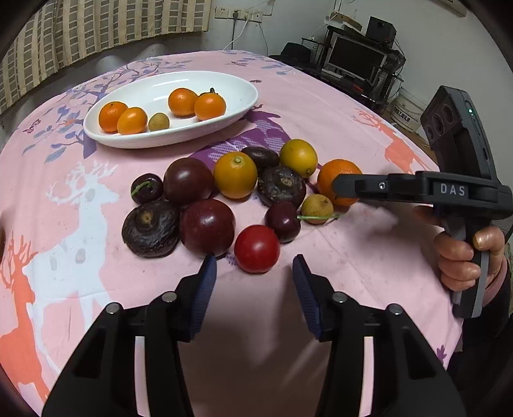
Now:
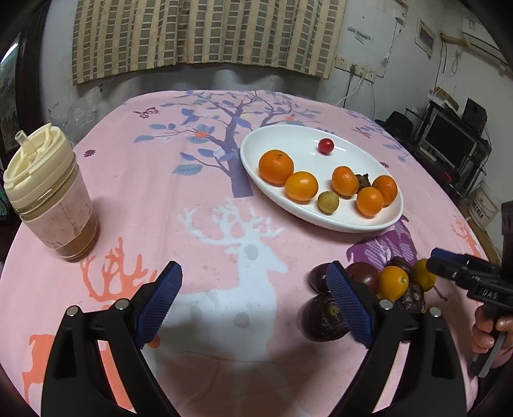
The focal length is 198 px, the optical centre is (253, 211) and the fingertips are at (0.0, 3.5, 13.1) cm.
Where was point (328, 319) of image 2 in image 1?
[138, 229]
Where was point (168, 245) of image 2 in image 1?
[38, 218]
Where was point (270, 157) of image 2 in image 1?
[104, 110]
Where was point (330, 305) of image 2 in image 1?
[142, 214]
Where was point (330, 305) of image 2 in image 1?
[143, 214]
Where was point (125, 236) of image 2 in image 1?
[15, 227]
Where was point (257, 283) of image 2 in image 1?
[92, 219]
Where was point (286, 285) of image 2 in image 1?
[116, 212]
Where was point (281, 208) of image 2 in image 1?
[116, 148]
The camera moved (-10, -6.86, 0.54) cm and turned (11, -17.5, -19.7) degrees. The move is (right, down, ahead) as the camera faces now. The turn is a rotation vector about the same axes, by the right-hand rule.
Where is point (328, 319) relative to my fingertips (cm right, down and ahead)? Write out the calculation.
Match in image 1: (138, 229)
Lens distortion: too large to triangulate
Estimated depth ≈ 12.7 cm
Right of the camera ≈ 5.7 cm
Down from the camera ≈ 8.3 cm
From the fingertips = (right, down, depth) − fingertips = (5.7, 8.3, 12.7) − (0.0, 3.5, 13.1) = (5.7, 4.8, -0.4) cm
Between the fingers? no
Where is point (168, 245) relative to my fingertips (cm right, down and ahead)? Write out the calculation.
Match in image 1: (38, 218)
Lens distortion: too large to triangulate
Estimated depth ≈ 17.5 cm
Right of the camera ≈ -8.2 cm
Down from the camera ≈ 3.3 cm
From the fingertips = (right, down, depth) − fingertips = (-8.2, 3.3, 17.5) − (0.0, 3.5, 13.1) = (-8.2, -0.2, 4.4) cm
Between the fingers? no
